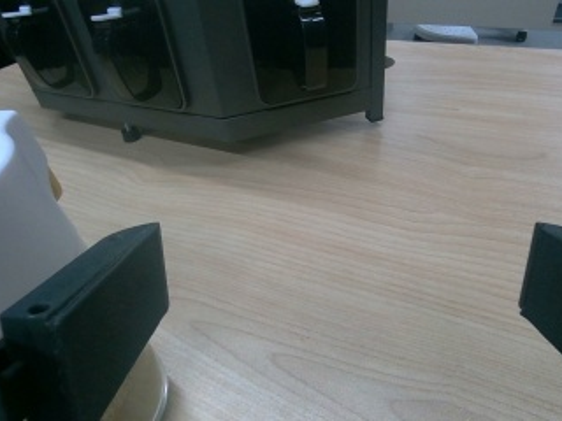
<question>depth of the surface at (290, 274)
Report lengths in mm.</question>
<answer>~243 mm.</answer>
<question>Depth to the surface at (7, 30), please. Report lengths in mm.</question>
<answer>~359 mm.</answer>
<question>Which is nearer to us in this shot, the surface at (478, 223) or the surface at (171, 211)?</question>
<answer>The surface at (478, 223).</answer>
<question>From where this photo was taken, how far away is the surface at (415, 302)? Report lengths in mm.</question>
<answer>~214 mm.</answer>
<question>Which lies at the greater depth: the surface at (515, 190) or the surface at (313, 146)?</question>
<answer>The surface at (313, 146).</answer>
